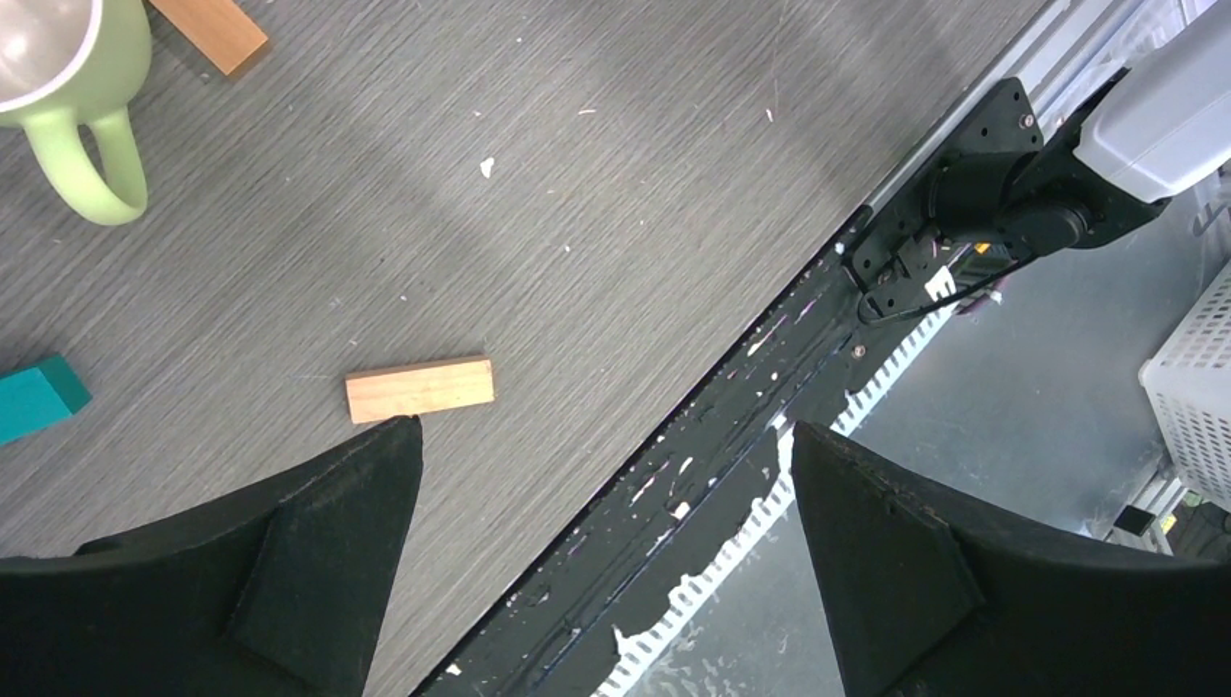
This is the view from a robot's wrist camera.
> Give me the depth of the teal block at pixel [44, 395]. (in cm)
That's 26.0 centimeters.
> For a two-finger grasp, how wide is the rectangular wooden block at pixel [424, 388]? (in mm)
About 27 millimeters across.
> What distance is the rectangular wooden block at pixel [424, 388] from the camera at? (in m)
I'd say 0.334 meters.
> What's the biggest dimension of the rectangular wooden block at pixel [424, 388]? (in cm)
Approximately 7.3 centimeters.
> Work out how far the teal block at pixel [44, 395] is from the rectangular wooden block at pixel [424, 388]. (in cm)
Around 15.6 centimeters, point to point.
